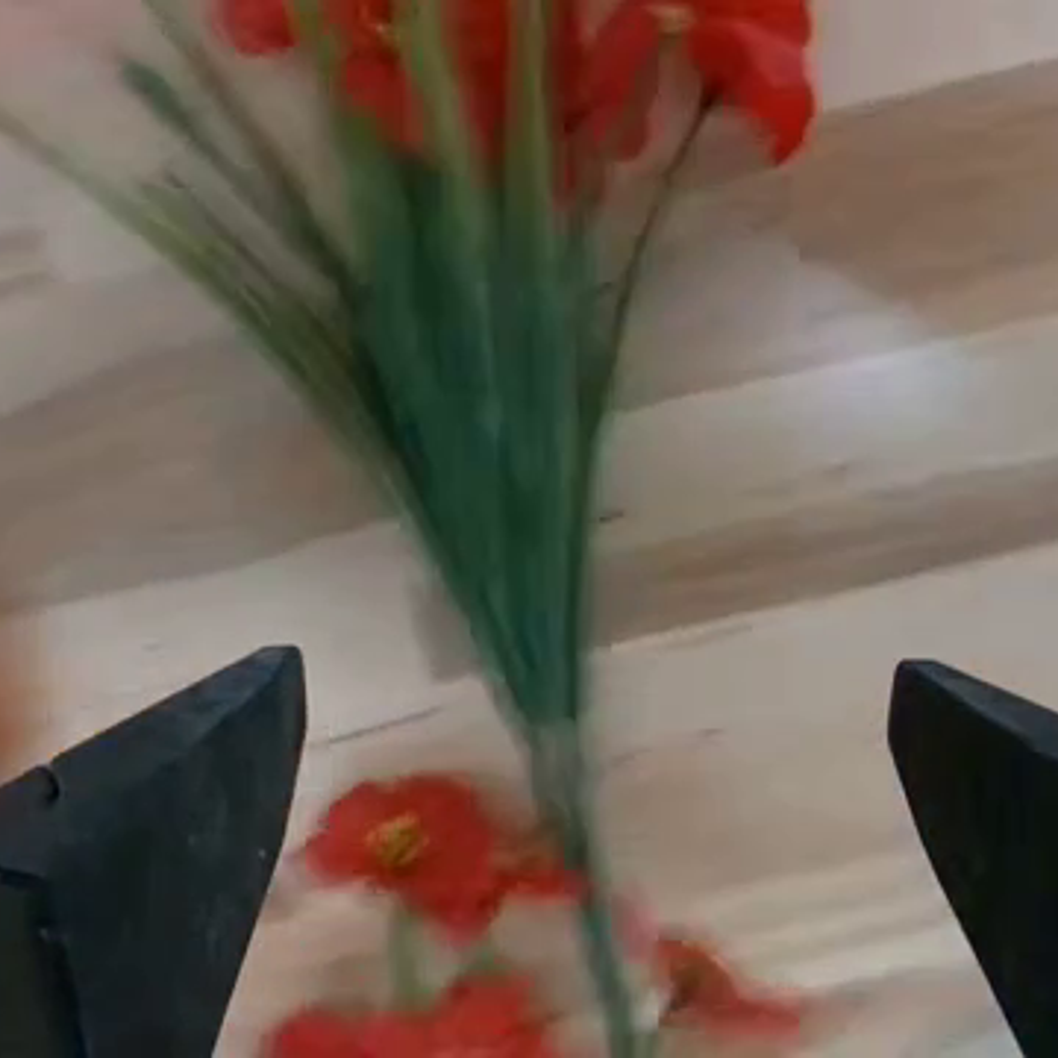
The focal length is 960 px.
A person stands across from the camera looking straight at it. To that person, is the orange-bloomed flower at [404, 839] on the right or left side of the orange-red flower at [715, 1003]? Right
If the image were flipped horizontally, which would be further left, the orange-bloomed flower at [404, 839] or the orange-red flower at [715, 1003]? The orange-red flower
